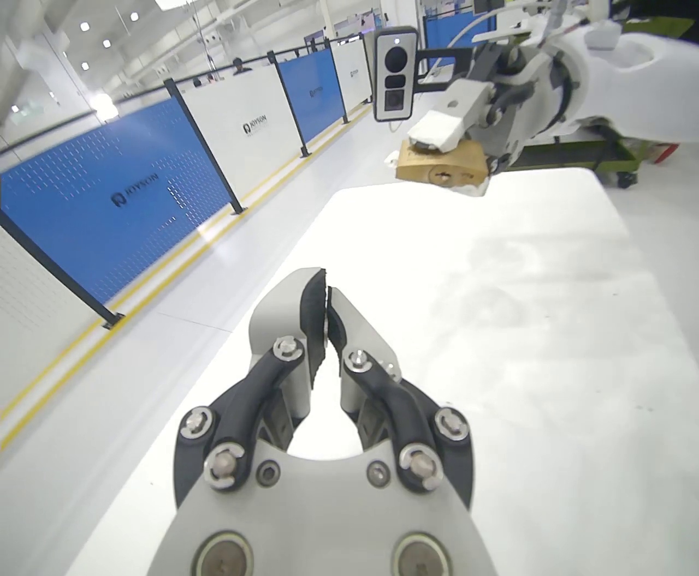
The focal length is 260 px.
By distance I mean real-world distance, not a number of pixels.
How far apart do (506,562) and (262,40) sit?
6.41 m

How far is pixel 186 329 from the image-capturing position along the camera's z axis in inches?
59.80

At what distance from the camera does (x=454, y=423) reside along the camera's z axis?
7.1 centimetres

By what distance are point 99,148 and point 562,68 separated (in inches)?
91.09

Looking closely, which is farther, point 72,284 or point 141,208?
point 141,208

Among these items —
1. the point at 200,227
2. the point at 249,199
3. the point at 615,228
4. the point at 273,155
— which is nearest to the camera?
the point at 615,228

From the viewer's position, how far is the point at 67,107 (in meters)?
3.35

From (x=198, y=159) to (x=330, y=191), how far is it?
1.17 m

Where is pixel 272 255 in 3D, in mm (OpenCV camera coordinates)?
(-413, -255, 1860)

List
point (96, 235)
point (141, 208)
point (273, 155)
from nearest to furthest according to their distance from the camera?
point (96, 235) < point (141, 208) < point (273, 155)

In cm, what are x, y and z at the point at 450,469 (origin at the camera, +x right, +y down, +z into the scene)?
(3.0, 4.4, 6.3)

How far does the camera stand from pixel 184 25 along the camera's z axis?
3.89m

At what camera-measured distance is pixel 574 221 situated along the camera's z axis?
16.33 inches

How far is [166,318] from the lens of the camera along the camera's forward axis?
1.65m

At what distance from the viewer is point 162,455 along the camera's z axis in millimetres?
321

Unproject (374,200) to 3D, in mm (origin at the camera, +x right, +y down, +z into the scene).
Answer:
(111, -230, 659)

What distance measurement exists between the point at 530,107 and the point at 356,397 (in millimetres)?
208

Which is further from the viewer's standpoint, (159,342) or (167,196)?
(167,196)

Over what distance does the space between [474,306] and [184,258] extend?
2.33m

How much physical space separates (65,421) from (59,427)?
41 millimetres

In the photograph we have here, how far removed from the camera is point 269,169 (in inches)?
115.60

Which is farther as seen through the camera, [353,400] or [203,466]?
[353,400]

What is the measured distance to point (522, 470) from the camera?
21.7cm
